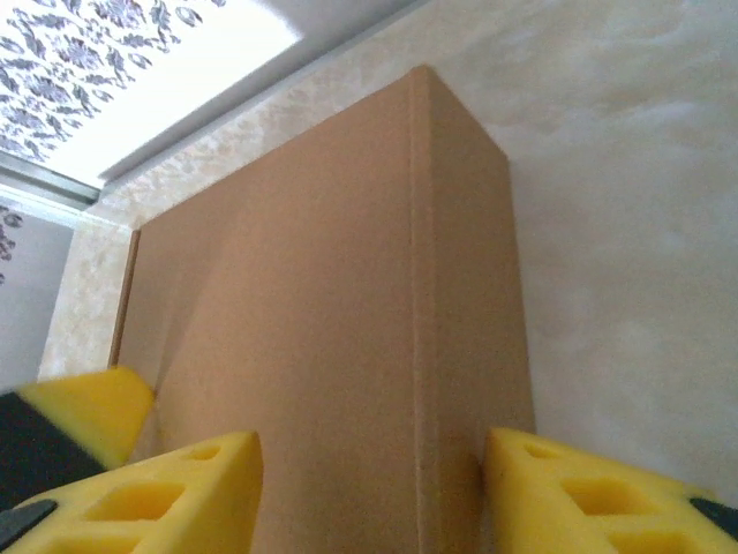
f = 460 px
Question: What about the box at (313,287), within 0.1 m of the jaw tips?
(a) No (b) Yes
Answer: b

